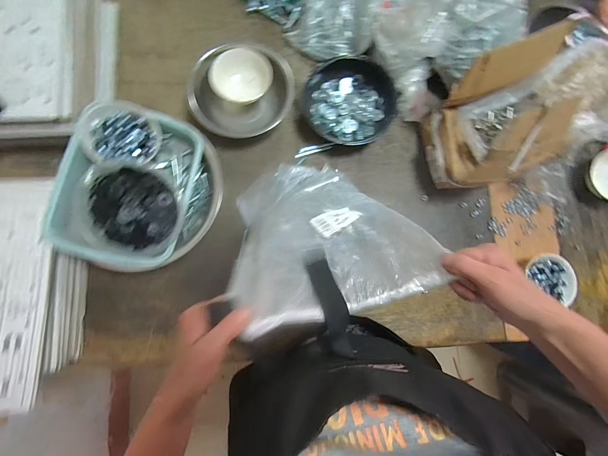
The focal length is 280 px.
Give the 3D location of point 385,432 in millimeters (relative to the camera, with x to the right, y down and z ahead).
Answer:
(63, 159, 215)

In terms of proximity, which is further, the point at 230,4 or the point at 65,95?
the point at 230,4

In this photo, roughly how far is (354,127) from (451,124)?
222 millimetres

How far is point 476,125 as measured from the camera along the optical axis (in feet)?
2.125

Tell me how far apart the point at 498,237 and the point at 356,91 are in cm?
51.4

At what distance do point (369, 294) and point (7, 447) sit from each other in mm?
883

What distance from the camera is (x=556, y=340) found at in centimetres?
27.2

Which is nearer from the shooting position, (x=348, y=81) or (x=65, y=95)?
(x=65, y=95)

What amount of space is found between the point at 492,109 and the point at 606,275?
0.513 m

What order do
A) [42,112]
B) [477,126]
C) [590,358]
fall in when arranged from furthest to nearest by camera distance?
1. [477,126]
2. [42,112]
3. [590,358]

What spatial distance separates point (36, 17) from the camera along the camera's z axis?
0.528 m

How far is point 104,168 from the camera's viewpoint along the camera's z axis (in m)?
0.527

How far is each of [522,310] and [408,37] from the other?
56.0cm

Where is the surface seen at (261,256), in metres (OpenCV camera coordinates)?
(-0.058, 0.038, 0.378)

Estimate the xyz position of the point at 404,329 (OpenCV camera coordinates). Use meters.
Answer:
(0.244, 0.247, 0.670)

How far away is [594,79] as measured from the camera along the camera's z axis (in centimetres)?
54.0

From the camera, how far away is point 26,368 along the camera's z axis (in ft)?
1.562

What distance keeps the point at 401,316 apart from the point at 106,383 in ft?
3.255

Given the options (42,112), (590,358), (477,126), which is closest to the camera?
(590,358)

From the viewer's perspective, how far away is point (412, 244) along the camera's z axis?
1.171 ft

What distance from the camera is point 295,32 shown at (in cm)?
70.4

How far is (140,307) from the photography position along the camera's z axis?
2.086ft

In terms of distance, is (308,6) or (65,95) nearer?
(65,95)
